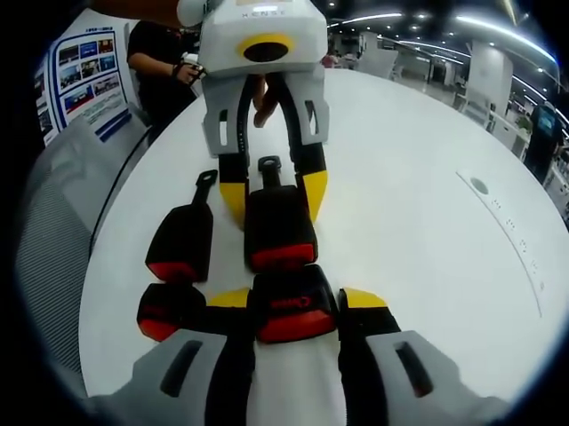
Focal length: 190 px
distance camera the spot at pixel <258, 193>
165 mm
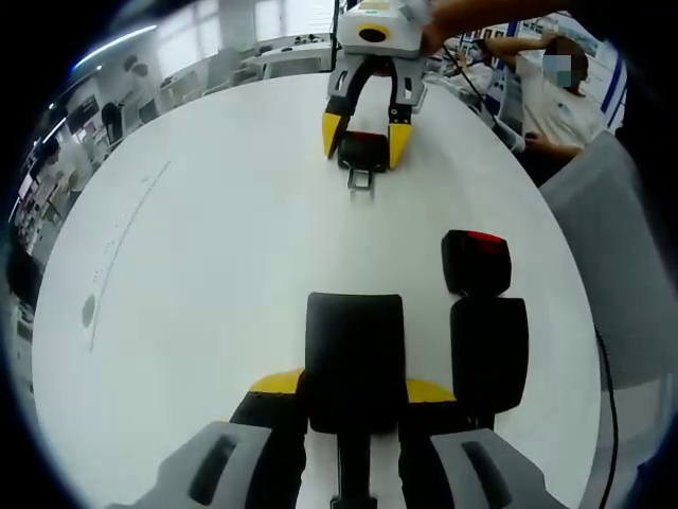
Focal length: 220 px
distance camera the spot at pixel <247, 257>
163 mm
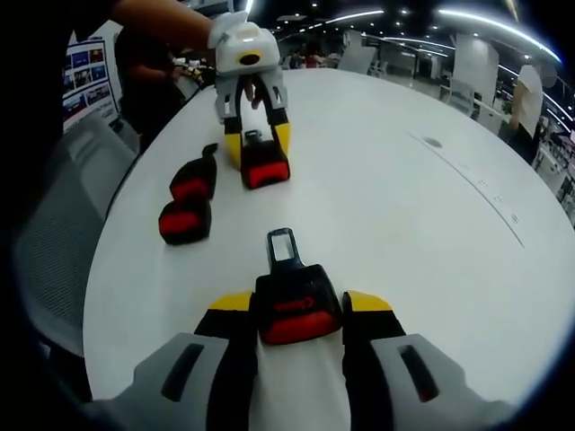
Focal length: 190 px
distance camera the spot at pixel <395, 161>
235 mm
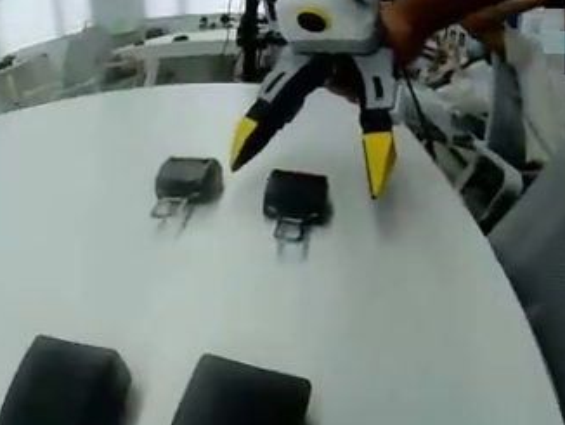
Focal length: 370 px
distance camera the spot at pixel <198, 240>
263 mm
